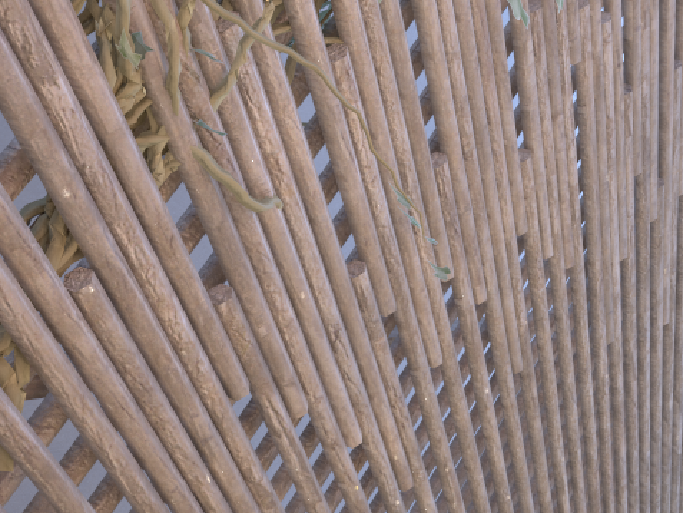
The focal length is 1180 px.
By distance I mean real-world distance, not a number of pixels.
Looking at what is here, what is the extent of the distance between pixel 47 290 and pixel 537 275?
49.8 inches

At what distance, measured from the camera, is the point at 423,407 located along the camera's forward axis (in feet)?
6.68

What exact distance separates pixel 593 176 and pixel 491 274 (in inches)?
16.3

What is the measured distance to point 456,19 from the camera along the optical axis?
71.7 inches

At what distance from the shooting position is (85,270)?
1.28 meters

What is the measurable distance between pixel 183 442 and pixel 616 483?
6.81ft

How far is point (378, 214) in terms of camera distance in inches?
68.4

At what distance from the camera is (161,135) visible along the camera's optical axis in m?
1.35

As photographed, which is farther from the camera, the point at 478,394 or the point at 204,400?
the point at 478,394

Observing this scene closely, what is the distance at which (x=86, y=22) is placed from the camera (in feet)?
4.20

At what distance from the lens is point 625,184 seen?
256 centimetres

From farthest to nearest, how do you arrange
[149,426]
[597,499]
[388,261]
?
[597,499] → [388,261] → [149,426]

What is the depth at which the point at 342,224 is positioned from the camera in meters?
1.78

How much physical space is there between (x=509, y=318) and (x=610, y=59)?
0.49m

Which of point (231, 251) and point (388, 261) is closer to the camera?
point (231, 251)

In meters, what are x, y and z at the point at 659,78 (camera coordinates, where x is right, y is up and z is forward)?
(0.66, 0.35, 2.64)

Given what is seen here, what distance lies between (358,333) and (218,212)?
403 millimetres

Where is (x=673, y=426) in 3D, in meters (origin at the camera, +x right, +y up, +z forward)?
(1.02, -0.49, 3.61)

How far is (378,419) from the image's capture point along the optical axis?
6.21ft

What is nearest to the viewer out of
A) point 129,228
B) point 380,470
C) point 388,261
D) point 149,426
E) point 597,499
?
point 129,228

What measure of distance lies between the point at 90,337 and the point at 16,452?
0.14m

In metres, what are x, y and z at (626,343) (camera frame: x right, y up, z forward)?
(0.69, -0.20, 2.94)

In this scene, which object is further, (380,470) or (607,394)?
(607,394)
